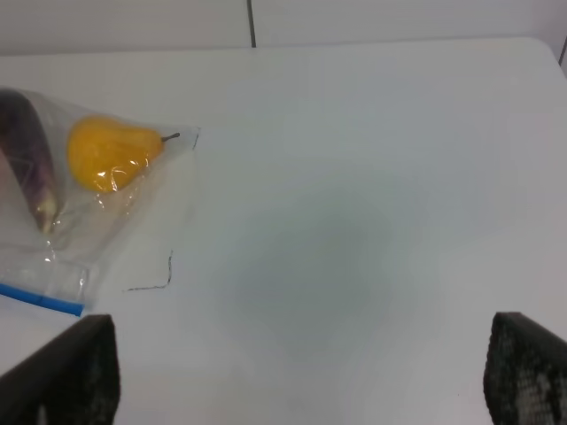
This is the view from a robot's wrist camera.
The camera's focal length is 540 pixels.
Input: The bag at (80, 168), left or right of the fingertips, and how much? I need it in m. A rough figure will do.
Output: Left by 0.18 m
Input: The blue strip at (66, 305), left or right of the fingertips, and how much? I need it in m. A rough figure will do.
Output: Left by 0.16 m
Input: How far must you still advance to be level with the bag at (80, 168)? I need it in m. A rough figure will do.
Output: 0.38 m
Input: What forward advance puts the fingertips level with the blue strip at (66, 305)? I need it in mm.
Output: 261 mm
